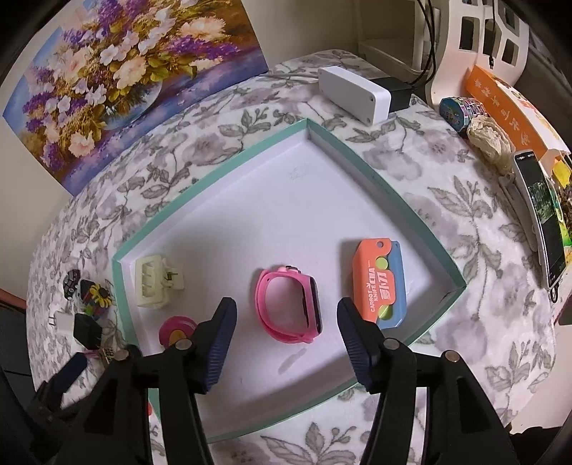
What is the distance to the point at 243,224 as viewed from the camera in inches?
8.45

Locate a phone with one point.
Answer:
[543, 218]

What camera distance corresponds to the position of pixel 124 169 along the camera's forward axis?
0.325 m

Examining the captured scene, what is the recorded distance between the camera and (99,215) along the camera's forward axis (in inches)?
11.41

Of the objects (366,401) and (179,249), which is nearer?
(366,401)

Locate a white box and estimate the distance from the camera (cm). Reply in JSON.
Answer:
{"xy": [352, 93], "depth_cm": 21.5}

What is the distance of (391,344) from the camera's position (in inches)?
2.80

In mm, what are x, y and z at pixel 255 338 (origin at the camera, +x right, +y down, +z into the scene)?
(-25, 79, 174)

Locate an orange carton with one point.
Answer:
(507,111)

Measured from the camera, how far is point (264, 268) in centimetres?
19.4

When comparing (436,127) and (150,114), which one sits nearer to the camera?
(436,127)

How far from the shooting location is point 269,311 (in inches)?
7.08

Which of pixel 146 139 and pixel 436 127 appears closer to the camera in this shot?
pixel 436 127

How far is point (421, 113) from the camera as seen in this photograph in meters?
0.226

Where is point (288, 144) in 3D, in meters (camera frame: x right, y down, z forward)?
(0.004, -0.116, 0.233)

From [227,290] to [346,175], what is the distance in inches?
6.37

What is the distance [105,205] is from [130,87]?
0.235 meters

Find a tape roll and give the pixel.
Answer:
[452,111]

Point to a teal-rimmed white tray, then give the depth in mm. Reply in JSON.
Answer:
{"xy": [286, 214], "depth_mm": 208}

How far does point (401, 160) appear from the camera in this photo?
0.674ft

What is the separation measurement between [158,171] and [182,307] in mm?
221

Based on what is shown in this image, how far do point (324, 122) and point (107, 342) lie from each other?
41.8cm

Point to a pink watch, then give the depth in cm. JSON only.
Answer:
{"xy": [307, 332], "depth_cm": 15.0}
